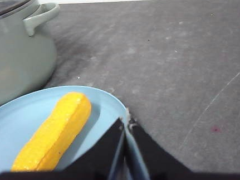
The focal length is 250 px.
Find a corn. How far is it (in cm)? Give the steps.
Position in the image: (55, 133)
Opposite edges: (40, 126), (68, 148)
Apparent size = √((68 - 40)² + (148 - 126)²) = 36 px
Actual size ≈ 3.8 cm
Depth = focal length · actual size / apparent size = 250 · 3.8 / 36 = 26.4 cm
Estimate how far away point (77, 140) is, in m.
0.296
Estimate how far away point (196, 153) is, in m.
0.266
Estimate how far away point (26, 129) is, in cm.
32.1
